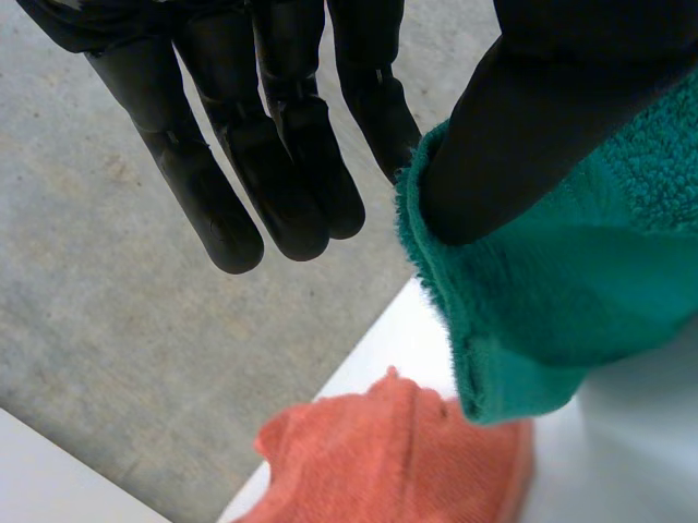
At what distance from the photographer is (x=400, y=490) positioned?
265mm

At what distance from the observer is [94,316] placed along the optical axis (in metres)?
0.560

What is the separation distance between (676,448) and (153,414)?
22.89 inches

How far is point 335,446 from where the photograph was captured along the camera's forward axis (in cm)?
31.4

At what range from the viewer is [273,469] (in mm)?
439

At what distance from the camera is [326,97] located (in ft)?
2.043

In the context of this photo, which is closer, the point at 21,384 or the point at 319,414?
the point at 319,414

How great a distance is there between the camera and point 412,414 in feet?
0.991

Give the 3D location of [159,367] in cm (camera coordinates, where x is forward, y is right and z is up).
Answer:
(57.8, -25.8, -13.9)

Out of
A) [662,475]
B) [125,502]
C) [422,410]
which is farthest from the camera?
[125,502]

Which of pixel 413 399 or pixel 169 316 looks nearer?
pixel 413 399

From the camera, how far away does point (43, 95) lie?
544 mm

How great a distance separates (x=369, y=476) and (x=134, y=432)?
42.9 cm

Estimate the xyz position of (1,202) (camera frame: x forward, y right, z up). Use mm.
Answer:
(535, -440, 80)

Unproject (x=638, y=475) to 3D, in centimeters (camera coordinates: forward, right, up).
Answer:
(18.4, 12.5, -9.2)

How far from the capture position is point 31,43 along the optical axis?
0.541m

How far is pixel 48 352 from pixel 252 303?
265mm

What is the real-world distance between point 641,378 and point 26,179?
0.669m

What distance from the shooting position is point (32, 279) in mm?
544

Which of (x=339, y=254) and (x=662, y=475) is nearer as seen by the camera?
(x=662, y=475)

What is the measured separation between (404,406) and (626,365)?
149 mm

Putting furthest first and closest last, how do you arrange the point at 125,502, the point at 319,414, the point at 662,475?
1. the point at 125,502
2. the point at 319,414
3. the point at 662,475
